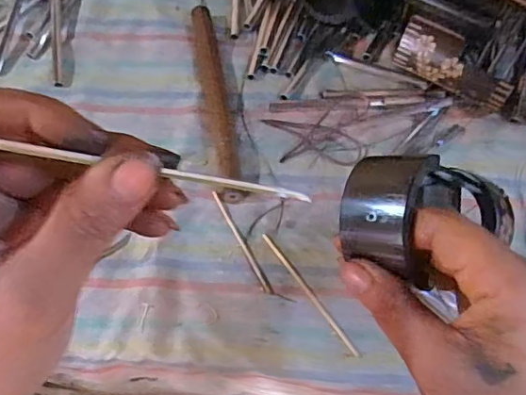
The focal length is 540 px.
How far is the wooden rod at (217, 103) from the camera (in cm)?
49.8
